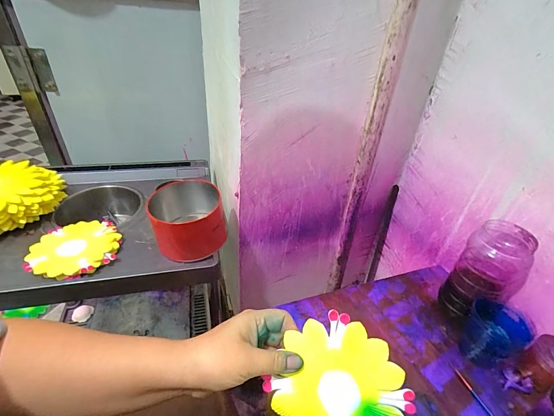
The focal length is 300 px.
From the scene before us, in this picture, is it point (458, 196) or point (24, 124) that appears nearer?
point (458, 196)

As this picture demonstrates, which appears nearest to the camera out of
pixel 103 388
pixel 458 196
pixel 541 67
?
pixel 103 388

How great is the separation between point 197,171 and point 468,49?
2.031 feet

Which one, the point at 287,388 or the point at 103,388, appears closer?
the point at 103,388

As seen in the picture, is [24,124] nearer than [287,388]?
No

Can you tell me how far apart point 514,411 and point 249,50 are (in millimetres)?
594

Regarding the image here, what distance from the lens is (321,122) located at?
0.51 meters

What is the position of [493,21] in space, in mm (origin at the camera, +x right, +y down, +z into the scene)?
(312, -269, 428)

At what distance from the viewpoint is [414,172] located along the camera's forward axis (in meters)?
0.63

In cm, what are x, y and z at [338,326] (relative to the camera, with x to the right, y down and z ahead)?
(5.9, 11.4, 28.7)

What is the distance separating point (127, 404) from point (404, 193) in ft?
2.02

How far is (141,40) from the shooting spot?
788mm

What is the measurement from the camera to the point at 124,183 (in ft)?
2.41

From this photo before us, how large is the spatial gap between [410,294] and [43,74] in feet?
3.23

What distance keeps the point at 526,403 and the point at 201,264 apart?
20.13 inches

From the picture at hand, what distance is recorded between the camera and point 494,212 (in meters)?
0.48

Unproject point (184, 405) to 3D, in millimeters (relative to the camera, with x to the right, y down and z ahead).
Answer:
(-146, 310, 467)

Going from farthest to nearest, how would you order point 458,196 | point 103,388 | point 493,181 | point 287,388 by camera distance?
1. point 458,196
2. point 493,181
3. point 287,388
4. point 103,388

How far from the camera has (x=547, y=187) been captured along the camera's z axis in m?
0.41

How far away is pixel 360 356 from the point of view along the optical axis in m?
0.28

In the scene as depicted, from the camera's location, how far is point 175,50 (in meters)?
0.81

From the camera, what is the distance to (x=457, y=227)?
1.808 ft
